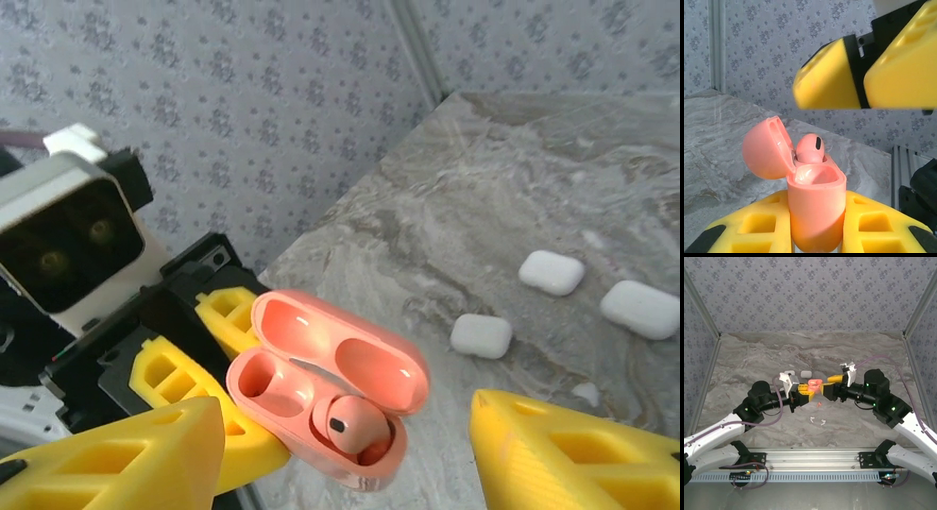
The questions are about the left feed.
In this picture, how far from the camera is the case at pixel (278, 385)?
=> 13.5 cm
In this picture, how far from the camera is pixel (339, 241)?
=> 69.2 cm
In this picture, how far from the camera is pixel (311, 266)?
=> 68.5 cm
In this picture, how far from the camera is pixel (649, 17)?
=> 51.6 cm
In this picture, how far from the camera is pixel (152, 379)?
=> 14.5 cm
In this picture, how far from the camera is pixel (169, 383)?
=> 14.2 cm
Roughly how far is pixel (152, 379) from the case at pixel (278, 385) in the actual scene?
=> 4.7 cm
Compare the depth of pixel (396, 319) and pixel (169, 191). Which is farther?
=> Pixel (169, 191)
